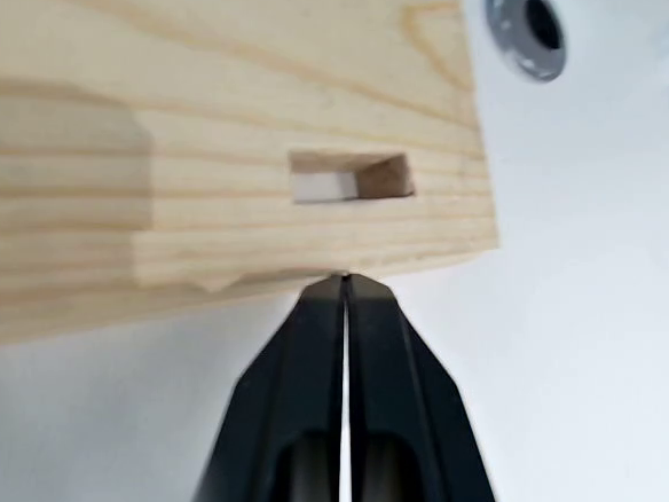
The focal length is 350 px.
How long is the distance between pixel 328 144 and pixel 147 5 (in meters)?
0.051

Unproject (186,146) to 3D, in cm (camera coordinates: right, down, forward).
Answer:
(-3.4, -2.4, 8.1)

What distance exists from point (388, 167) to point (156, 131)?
0.232ft

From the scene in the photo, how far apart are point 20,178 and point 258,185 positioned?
46 millimetres

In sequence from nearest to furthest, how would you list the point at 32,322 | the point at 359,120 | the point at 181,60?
the point at 32,322 < the point at 181,60 < the point at 359,120

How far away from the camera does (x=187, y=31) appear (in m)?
0.086

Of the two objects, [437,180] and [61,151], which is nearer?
[61,151]

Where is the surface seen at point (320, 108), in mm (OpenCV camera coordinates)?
(-4, -41, 102)

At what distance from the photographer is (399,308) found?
7.9cm

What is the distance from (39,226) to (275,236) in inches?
1.82

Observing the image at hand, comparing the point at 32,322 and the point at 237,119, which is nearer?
the point at 32,322

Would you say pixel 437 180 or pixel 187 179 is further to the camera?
pixel 437 180

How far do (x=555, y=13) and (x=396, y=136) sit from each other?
7.17 inches

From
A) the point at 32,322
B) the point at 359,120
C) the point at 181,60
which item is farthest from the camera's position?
the point at 359,120

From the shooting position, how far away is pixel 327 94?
0.342ft

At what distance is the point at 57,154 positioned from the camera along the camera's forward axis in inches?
2.67

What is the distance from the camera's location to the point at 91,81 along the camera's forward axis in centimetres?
7.3

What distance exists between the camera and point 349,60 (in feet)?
0.360

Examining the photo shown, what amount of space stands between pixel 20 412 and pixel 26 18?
0.080 metres

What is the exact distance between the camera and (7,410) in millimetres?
71

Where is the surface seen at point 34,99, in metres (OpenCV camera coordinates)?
(-0.057, -0.029, 0.067)

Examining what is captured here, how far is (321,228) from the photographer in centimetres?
9.7

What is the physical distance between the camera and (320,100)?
103 mm
